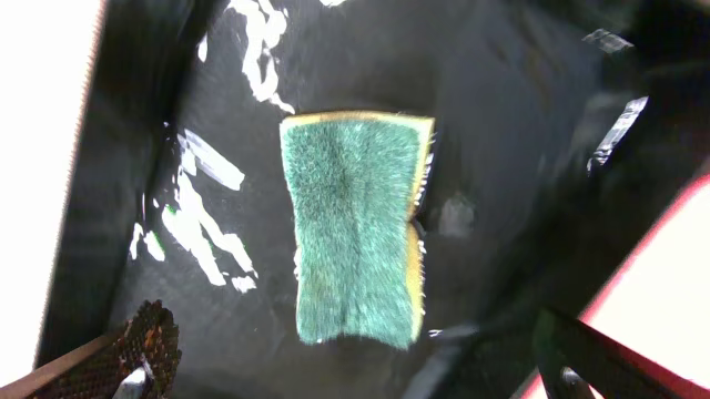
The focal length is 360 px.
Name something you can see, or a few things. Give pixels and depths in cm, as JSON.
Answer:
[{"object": "green-and-yellow sponge", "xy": [357, 226], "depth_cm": 13.3}]

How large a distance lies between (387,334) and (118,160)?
0.129 m

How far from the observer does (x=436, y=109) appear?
0.145 metres

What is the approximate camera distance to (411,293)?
13.7cm

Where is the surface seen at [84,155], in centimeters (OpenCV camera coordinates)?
(-9.6, -1.6, 12.6)

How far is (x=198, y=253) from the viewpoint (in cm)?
17.4

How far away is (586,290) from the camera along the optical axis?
131 mm

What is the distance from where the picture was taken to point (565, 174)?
0.490ft

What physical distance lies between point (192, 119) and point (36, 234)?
0.358ft

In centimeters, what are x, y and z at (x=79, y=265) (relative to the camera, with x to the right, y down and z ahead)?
(-11.6, 2.7, 14.9)

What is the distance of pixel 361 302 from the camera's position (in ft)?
0.468

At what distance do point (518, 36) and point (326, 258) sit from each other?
111 millimetres

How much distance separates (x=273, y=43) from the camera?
141mm

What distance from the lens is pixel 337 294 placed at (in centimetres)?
14.3

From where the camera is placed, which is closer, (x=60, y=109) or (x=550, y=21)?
(x=550, y=21)

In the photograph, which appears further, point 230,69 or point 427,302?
point 427,302

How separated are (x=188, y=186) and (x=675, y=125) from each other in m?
0.191

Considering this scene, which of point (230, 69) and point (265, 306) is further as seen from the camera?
point (265, 306)
